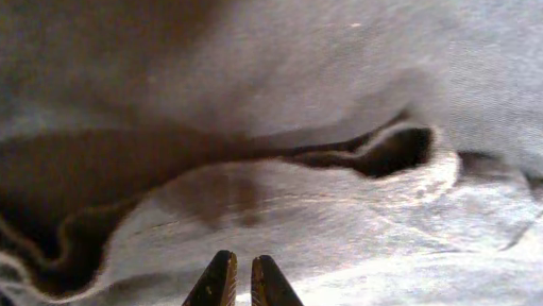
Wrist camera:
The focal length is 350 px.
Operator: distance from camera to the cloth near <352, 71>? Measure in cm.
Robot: 6.2 cm
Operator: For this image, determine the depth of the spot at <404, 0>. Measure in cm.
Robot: 5.6 cm
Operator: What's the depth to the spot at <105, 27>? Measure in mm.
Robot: 50 mm
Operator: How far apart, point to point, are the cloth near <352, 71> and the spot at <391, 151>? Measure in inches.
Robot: 0.8 in
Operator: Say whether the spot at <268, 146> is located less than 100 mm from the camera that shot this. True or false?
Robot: true
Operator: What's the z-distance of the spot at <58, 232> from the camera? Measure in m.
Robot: 0.072 m
